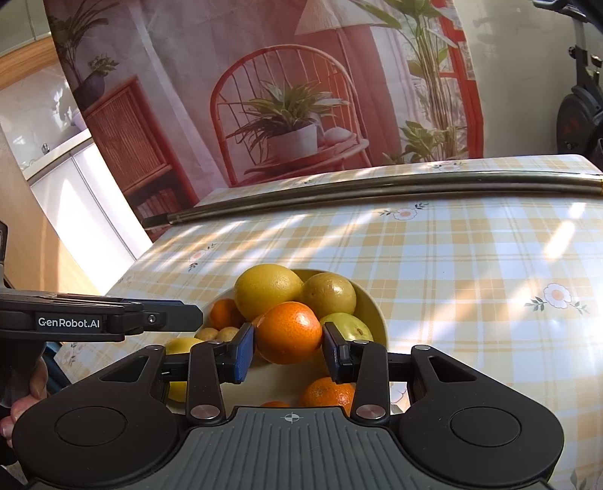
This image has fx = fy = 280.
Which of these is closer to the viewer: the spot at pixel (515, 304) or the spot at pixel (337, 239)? I'd say the spot at pixel (515, 304).
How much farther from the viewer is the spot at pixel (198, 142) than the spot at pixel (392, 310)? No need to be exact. Close to 45 cm.
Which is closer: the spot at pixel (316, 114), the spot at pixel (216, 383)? The spot at pixel (216, 383) is closest.
